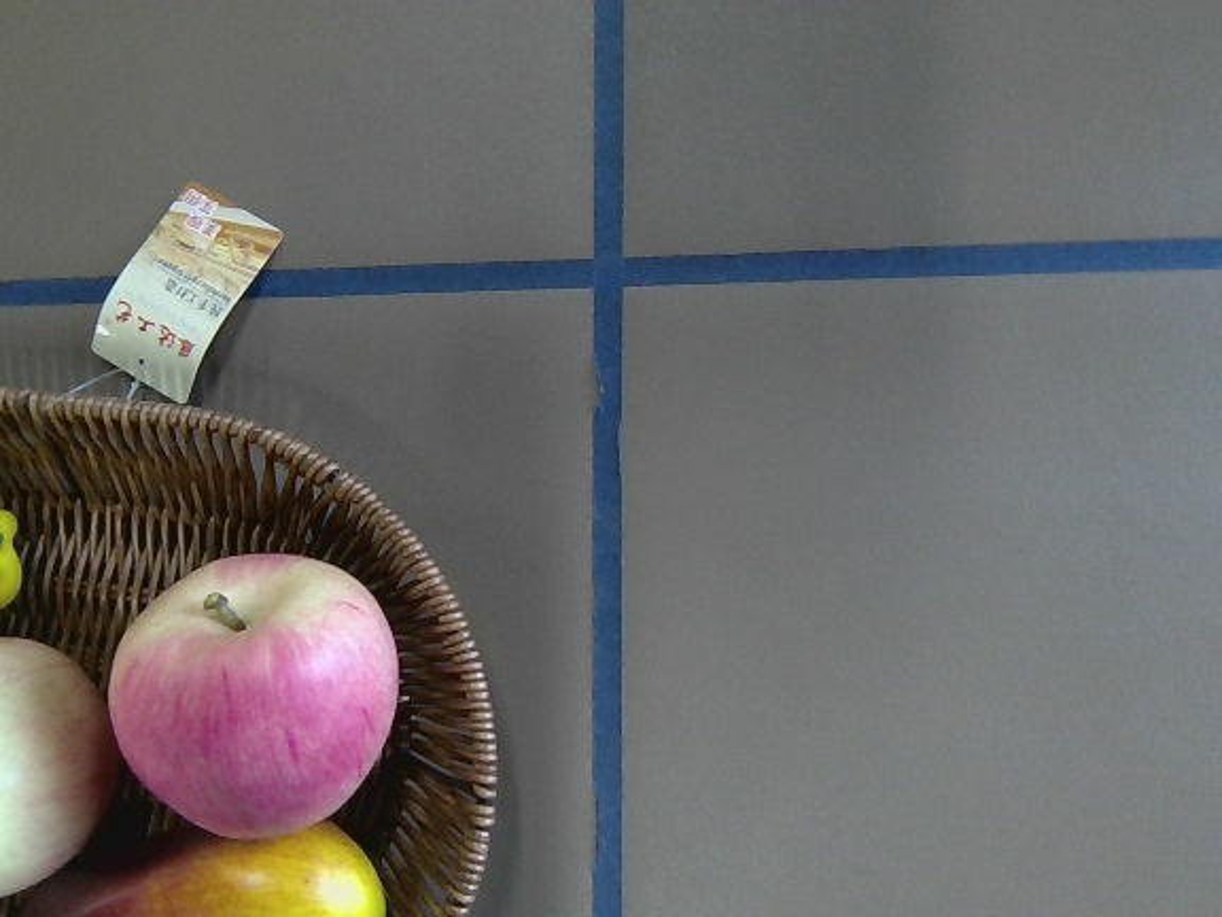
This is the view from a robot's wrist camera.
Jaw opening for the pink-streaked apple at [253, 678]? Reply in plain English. Around 8 cm, I'd say.
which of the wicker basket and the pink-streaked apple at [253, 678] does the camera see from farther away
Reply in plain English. That's the wicker basket.
